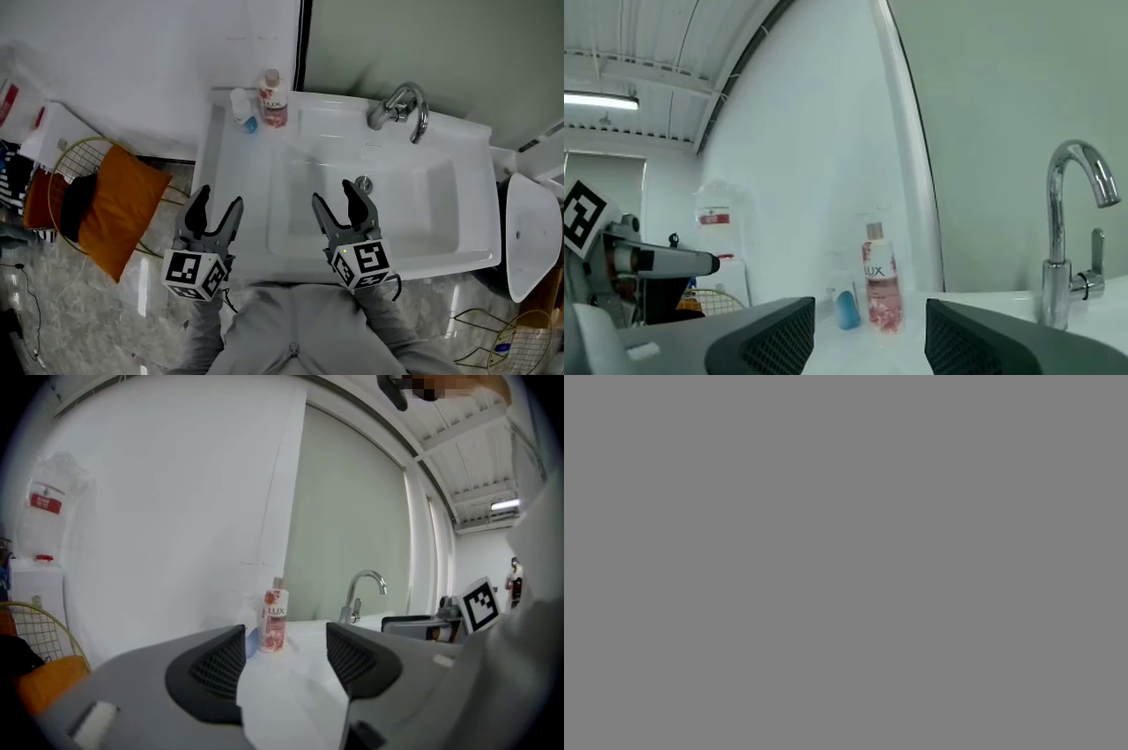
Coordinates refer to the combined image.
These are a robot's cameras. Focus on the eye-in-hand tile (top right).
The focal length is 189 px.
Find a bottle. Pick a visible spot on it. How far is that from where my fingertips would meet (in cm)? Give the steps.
Where the fingertips would meet: pixel (856, 299), depth ≈ 10.7 cm
Bottle: pixel (879, 285), depth ≈ 33.6 cm
Forward = object depth - fingertip depth = 33.6 - 10.7 = 22.9 cm
Right of the fingertips ≈ 3.0 cm
Down from the fingertips ≈ 8.6 cm
Distance = sqrt(forward^2 + right^2 + down^2) = sqrt(22.9^2 + 3.0^2 + 8.6^2) = 24.6 cm
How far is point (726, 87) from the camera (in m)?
1.662
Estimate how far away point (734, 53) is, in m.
1.232
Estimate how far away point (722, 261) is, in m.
0.906
